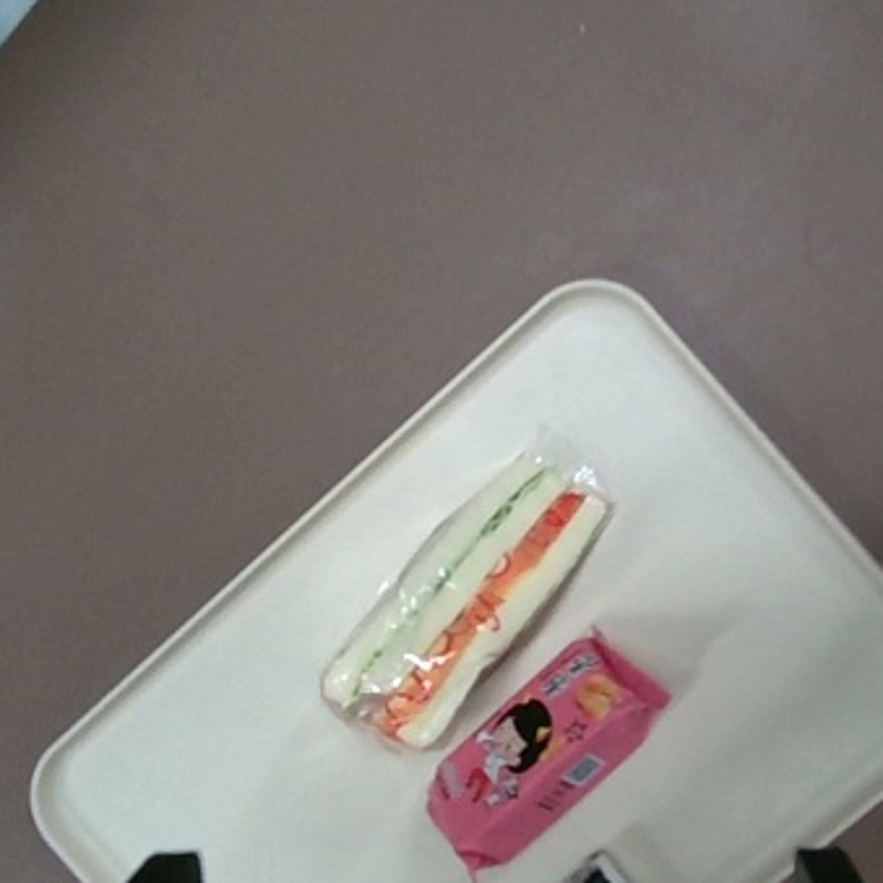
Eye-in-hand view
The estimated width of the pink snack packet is 5.2 cm.
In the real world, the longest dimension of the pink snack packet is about 10.7 cm.
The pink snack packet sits 41.6 cm from the camera.
